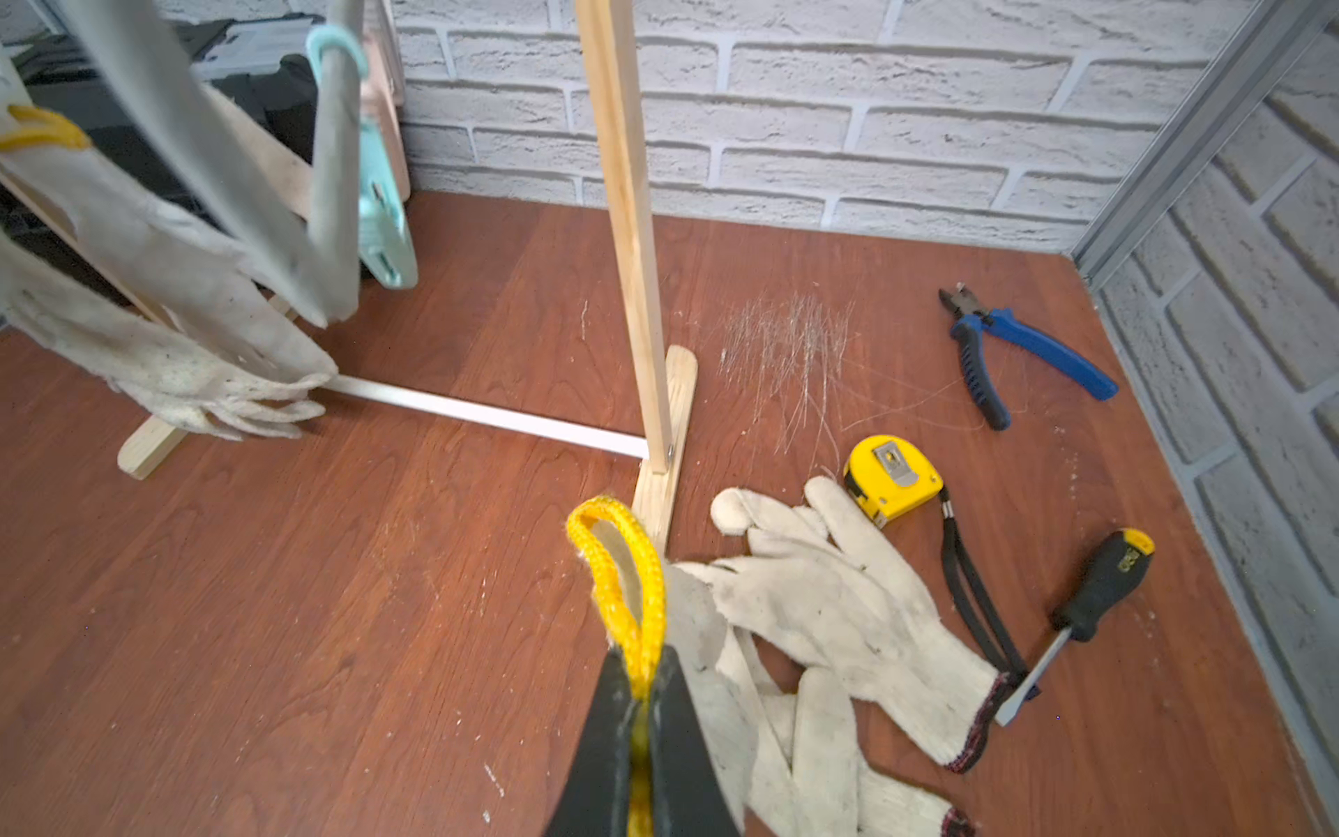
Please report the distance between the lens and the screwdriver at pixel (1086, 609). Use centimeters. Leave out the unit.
29.5
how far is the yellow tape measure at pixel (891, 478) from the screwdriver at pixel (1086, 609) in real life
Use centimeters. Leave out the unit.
13.1
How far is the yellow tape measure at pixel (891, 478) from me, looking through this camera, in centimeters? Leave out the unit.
33.7
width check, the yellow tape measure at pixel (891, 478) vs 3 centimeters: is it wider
Yes
